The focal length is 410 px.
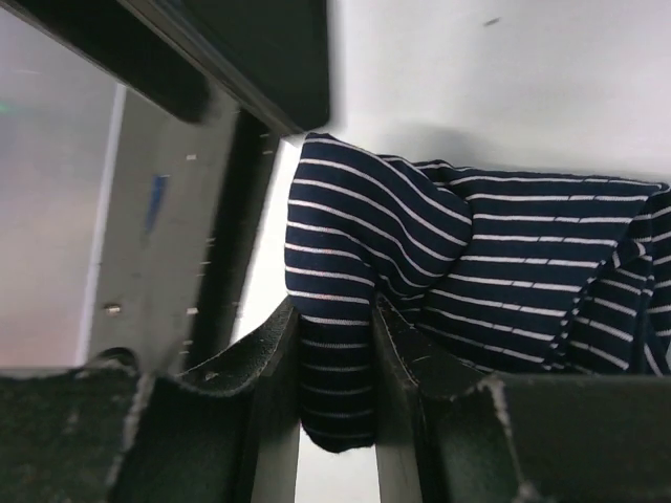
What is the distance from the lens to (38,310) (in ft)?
1.276

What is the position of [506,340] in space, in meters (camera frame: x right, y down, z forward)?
(0.049, 0.025, 0.119)

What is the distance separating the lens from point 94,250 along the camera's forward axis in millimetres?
309

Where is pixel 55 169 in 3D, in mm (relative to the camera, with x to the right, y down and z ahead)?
(-249, -74, 353)

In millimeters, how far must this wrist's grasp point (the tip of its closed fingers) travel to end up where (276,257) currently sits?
63

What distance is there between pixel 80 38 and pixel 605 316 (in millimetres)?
154

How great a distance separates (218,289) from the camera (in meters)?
0.244

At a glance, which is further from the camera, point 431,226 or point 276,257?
point 276,257

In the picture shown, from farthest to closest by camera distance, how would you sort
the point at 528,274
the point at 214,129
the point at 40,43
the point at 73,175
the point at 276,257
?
the point at 40,43 → the point at 73,175 → the point at 214,129 → the point at 276,257 → the point at 528,274

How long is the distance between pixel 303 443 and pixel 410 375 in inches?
5.58

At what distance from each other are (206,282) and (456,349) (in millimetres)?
159

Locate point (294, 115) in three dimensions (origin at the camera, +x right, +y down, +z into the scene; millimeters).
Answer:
(-9, -27, 81)

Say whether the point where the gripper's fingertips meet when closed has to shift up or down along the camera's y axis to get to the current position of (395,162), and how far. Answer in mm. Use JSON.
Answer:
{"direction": "up", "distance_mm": 44}

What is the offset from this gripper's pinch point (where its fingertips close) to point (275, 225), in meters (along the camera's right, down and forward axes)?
(-0.031, -0.031, 0.053)

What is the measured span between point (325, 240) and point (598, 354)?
81 millimetres

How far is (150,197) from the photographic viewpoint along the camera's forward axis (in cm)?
26.1

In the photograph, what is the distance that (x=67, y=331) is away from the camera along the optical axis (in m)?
0.347

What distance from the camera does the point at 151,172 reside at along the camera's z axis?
259 millimetres

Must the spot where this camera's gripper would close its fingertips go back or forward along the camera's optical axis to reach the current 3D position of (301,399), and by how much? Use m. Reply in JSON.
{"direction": "back", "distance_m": 0.029}

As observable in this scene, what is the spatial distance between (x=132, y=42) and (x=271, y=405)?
10.3cm

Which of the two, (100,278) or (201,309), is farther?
(100,278)

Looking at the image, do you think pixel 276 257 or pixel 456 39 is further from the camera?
pixel 276 257

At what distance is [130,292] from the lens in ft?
0.910

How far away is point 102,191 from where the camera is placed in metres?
0.299

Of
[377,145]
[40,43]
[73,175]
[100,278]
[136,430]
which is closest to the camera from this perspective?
[136,430]

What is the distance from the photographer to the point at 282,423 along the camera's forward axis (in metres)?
0.085

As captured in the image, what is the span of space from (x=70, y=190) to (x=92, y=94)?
0.081 m
